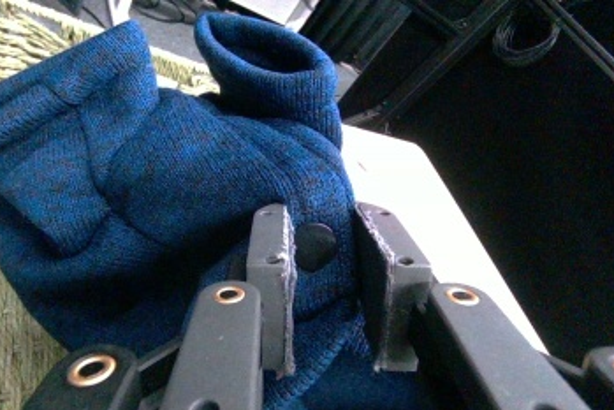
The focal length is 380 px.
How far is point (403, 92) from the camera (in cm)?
168.8
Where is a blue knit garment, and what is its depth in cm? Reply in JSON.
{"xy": [134, 176], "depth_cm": 12.0}
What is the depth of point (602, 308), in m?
1.241
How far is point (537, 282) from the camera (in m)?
1.376
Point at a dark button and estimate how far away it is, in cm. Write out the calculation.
Position in the image: (315, 243)
Endpoints: (316, 224), (316, 270)
Apparent span = 270 - 224 = 46 px
Physical span ≈ 1.3 cm
Depth = focal length * physical span / apparent span = 380 * 1.3 / 46 = 10.7 cm
